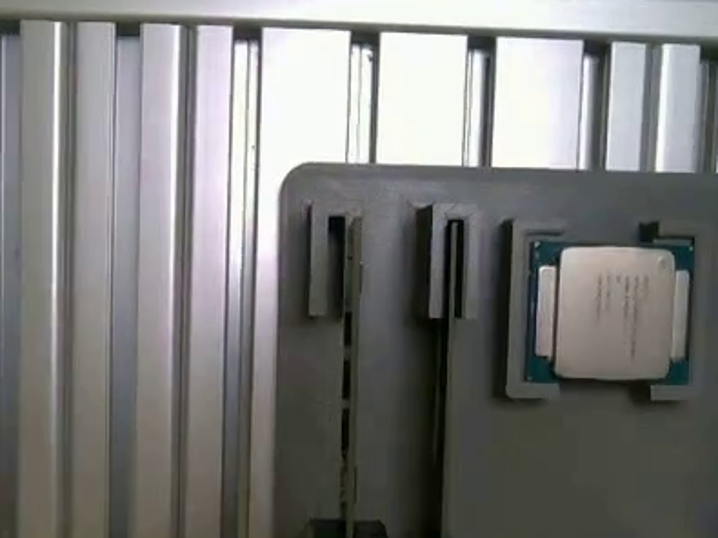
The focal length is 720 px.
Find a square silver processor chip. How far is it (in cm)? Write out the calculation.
Position in the image: (617, 289)
Endpoints: (612, 378), (617, 247)
Size in the image = sqrt((617 - 612)**2 + (378 - 247)**2) = 131 px
Actual size ~ 4.1 cm
Distance = focal length * actual size / size in the image = 720 * 4.1 / 131 = 22.5 cm
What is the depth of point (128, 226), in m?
0.245
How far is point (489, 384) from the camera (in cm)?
23.8
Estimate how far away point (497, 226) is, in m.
0.236
